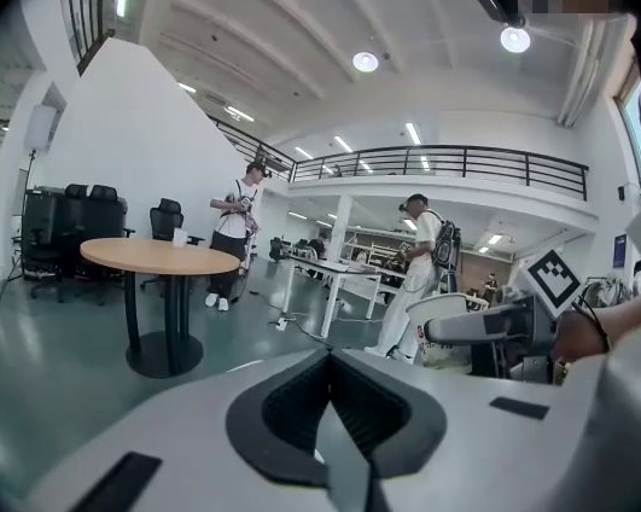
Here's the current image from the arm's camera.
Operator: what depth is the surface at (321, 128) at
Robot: roughly 17.4 feet
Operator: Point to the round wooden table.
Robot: (161, 255)
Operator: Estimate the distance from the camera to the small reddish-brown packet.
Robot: no small reddish-brown packet visible
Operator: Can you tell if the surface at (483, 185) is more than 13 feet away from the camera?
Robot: no
